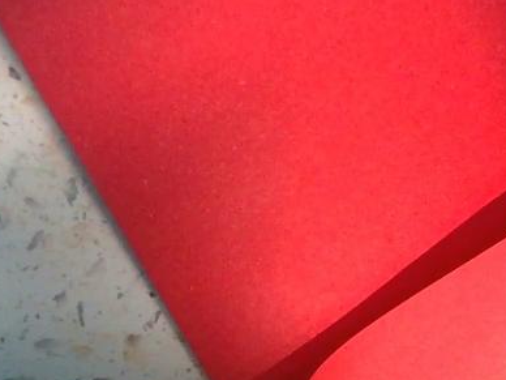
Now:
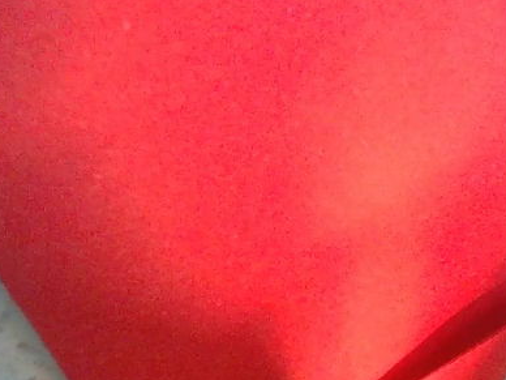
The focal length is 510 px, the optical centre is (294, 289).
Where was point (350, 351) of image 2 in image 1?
[351, 234]
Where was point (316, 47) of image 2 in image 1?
out of view
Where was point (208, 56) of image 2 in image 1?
out of view
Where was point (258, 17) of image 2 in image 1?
out of view
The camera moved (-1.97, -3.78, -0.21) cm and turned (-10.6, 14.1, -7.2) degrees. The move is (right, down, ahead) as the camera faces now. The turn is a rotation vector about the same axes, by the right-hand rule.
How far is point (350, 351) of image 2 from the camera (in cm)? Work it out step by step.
Match in image 1: (351, 234)
Lens distortion: small
Corrected for the turn = (351, 234) rotated by (10.6, -14.1, 7.2) degrees = (237, 135)
Parallax in y = 135 - 351 = -216 px
Pixels from centre = 135 - 289 = -154 px
Depth = (focal length · move down - pixels from centre · move ahead) / parallax = (510 · (-3.78) - (-154) · (-0.21)) / (-216) = (-1927.8 - 32.34) / (-216) = -1960.14 / (-216) = 9.1 cm
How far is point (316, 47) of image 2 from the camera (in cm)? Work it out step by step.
Match in image 1: out of view, so can't triangulate
Depth by eye ≈ 6.7 cm
